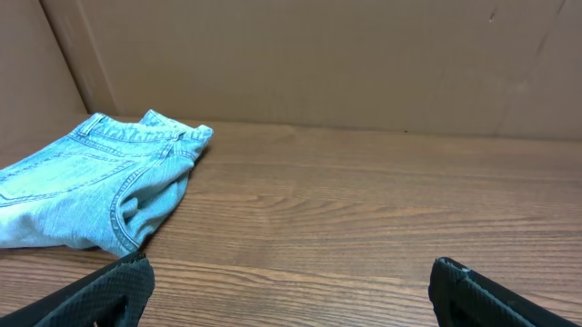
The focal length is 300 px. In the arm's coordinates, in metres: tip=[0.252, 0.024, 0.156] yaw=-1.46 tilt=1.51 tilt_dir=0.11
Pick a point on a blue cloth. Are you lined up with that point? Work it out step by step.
Blue cloth: at (92, 193)
Where the gripper would land if lowered vertically: below the picture
Gap right in the picture ≈ -0.201 m
Gap up in the picture ≈ 0.180 m
Picture right, in the arm's axes = (cos(yaw), sin(yaw)) = (cos(-1.46), sin(-1.46)) = (0.111, -0.994)
Picture up, in the arm's axes = (-sin(yaw), cos(yaw)) = (0.994, 0.111)
Move = gap right × picture right + gap up × picture up = -0.201 × (0.111, -0.994) + 0.180 × (0.994, 0.111) = (0.157, 0.220) m
Goal = tip + move = (0.252, 0.024) + (0.157, 0.220) = (0.409, 0.244) m
Length of the move = √(0.157² + 0.220²) = 0.270 m
Lined up (within 0.02 m)? 0.270 ≥ 0.02, so no
